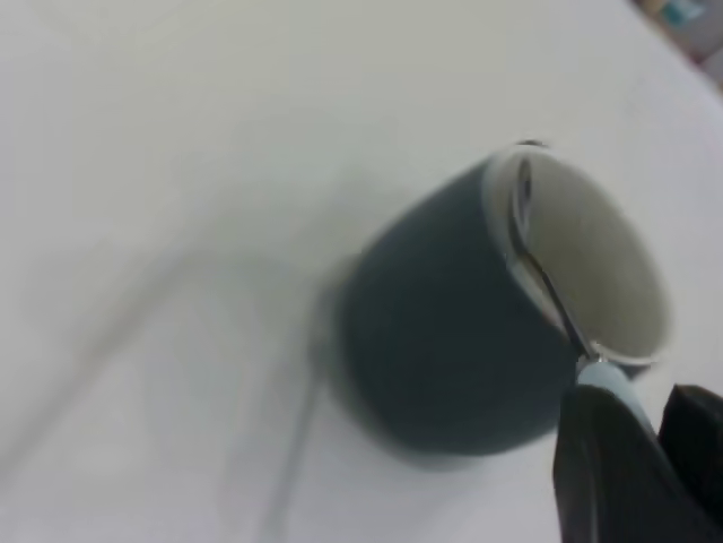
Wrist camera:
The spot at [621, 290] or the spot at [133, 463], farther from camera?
The spot at [621, 290]
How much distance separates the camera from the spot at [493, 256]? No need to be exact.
About 20 cm
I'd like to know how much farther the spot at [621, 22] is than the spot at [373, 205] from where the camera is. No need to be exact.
About 33 cm
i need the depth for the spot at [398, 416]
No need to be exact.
About 25 cm
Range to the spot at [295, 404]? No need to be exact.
About 24 cm
